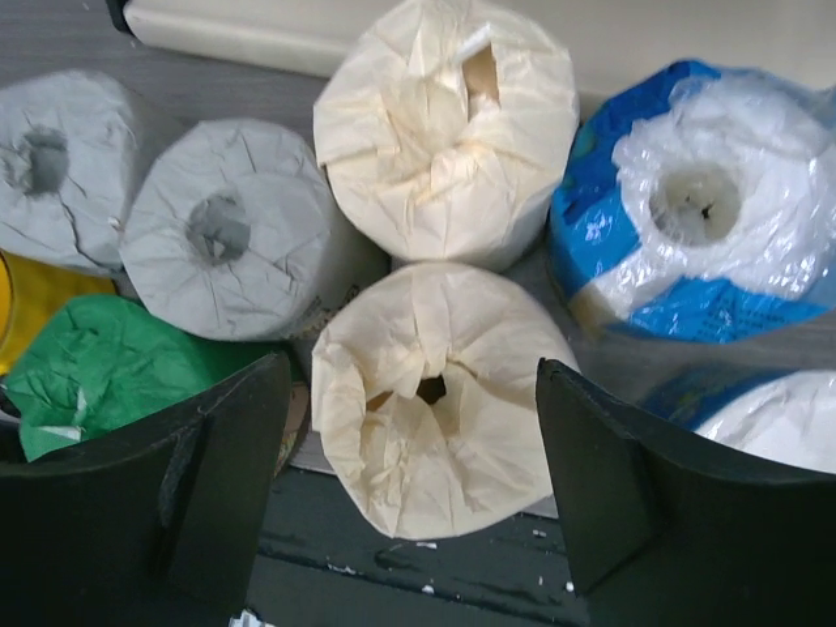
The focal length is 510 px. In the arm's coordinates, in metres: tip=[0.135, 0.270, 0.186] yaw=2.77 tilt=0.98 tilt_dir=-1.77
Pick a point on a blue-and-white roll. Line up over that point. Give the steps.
Blue-and-white roll: at (771, 418)
Spot straight below the gripper: (446, 370)
Gap right in the picture ≈ 0.115 m
Gap up in the picture ≈ -0.015 m
Picture right, in the arm's axes = (cos(yaw), sin(yaw)) = (cos(2.77), sin(2.77)) = (-0.932, 0.363)
Picture up, in the arm's axes = (-sin(yaw), cos(yaw)) = (-0.363, -0.932)
Move = gap right × picture right + gap up × picture up = 0.115 × (-0.932, 0.363) + (-0.015) × (-0.363, -0.932) = (-0.102, 0.056) m
New position = tip + move = (0.135, 0.270) + (-0.102, 0.056) = (0.033, 0.326) m
Length of the move = √((-0.102)² + 0.056²) = 0.116 m
Lined up to begin with (within 0.02 m)? 0.116 ≥ 0.02, so no
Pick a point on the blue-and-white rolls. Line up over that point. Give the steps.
Blue-and-white rolls: at (692, 209)
Spot straight below the gripper: (446, 370)
Gap right in the picture ≈ 0.098 m
Gap up in the picture ≈ 0.066 m
Picture right, in the arm's axes = (cos(yaw), sin(yaw)) = (cos(2.77), sin(2.77)) = (-0.932, 0.363)
Picture up, in the arm's axes = (-sin(yaw), cos(yaw)) = (-0.363, -0.932)
Move = gap right × picture right + gap up × picture up = 0.098 × (-0.932, 0.363) + 0.066 × (-0.363, -0.932) = (-0.115, -0.026) m
New position = tip + move = (0.135, 0.270) + (-0.115, -0.026) = (0.020, 0.244) m
Length of the move = √((-0.115)² + (-0.026)²) = 0.118 m
Lined up to begin with (within 0.02 m)? 0.118 ≥ 0.02, so no
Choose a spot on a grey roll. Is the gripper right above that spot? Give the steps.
Grey roll: at (52, 163)
Spot straight below the gripper: (446, 370)
Gap right in the picture ≈ -0.201 m
Gap up in the picture ≈ 0.100 m
Picture right, in the arm's axes = (cos(yaw), sin(yaw)) = (cos(2.77), sin(2.77)) = (-0.932, 0.363)
Picture up, in the arm's axes = (-sin(yaw), cos(yaw)) = (-0.363, -0.932)
Move = gap right × picture right + gap up × picture up = -0.201 × (-0.932, 0.363) + 0.100 × (-0.363, -0.932) = (0.151, -0.166) m
New position = tip + move = (0.135, 0.270) + (0.151, -0.166) = (0.286, 0.104) m
Length of the move = √(0.151² + (-0.166)²) = 0.224 m
Lined up (within 0.02 m)? 0.224 ≥ 0.02, so no
